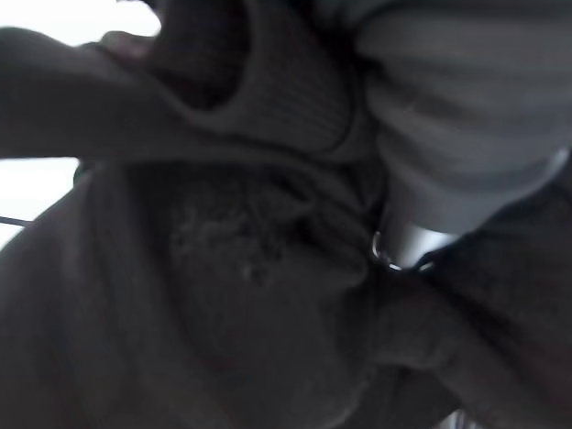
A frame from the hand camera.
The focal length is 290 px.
Q1. Tell me how far it is between the point at (403, 165) and the point at (225, 131). Give it in cm. Round it. Tell me briefly.
A1. Best guess: 4 centimeters.

Q2. 3 centimeters: is the point at (32, 262) farther than that from the camera? (yes/no)
A2. yes

Q3. Give the depth of the point at (263, 159) relative to the camera. Give it in cm. Round it. Tell me briefly.
A3. 6 centimeters, roughly.

Q4. Determine whether the point at (551, 384) is positioned farther from the camera than the point at (225, 131). (yes/no)
A4. yes

Q5. Please report the distance between the lens and the point at (403, 165). Give it in cm. Round it. Tell me briefly.
A5. Roughly 6 centimeters from the viewpoint.

Q6. If I'm looking through this camera, how far away is the point at (58, 214), in cm? Round it. Tell me briefly.
A6. About 7 centimeters.

